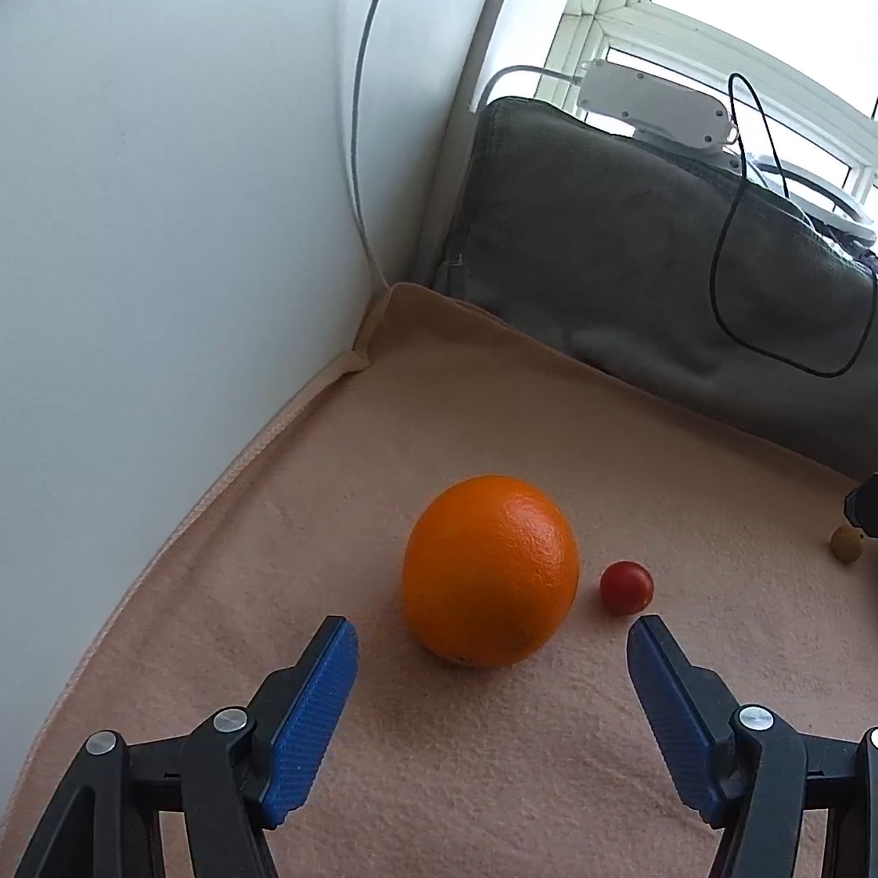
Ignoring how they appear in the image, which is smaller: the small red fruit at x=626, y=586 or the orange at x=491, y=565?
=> the small red fruit
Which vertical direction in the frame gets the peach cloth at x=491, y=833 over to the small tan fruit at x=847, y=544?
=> up
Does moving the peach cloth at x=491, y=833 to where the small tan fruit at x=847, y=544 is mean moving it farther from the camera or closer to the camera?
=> farther
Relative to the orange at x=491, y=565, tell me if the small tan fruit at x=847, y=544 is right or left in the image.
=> right
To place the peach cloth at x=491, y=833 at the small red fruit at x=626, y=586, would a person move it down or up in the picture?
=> up
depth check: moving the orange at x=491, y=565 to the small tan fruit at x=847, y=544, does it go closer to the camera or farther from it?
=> farther
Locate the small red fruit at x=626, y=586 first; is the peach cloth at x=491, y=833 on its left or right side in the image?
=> left
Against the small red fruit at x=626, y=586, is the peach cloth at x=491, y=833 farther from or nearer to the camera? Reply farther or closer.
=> closer
